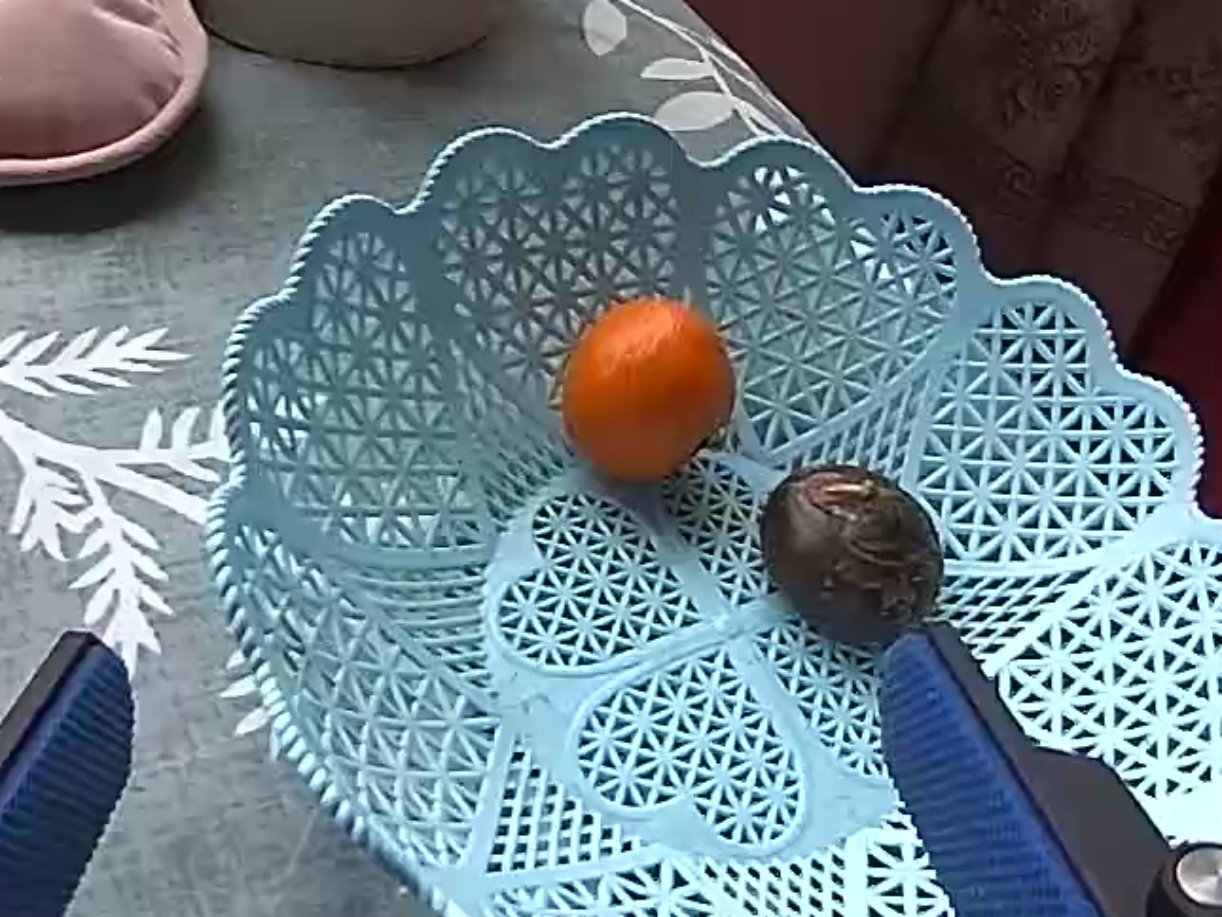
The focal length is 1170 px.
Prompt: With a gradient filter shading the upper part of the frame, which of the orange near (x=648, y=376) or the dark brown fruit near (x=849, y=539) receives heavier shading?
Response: the orange

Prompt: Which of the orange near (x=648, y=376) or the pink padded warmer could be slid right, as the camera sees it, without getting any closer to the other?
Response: the orange

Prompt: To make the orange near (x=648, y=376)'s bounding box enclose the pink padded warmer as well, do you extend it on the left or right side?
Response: left

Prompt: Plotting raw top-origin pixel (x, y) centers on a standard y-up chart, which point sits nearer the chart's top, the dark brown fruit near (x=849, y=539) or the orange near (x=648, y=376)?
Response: the dark brown fruit

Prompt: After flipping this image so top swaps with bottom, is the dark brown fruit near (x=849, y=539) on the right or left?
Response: right

